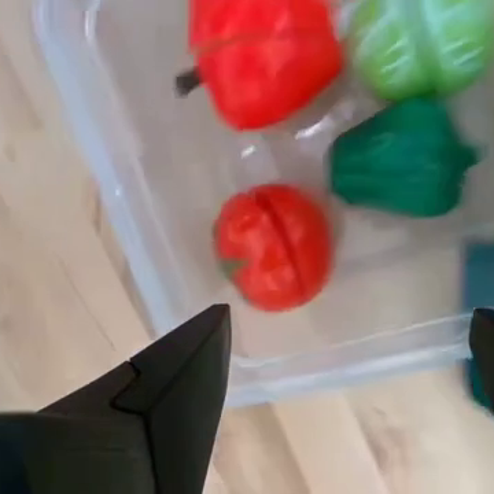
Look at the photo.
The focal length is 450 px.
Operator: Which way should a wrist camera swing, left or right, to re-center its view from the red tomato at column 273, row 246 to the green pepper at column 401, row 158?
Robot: right
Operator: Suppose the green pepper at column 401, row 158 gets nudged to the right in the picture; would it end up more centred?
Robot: no
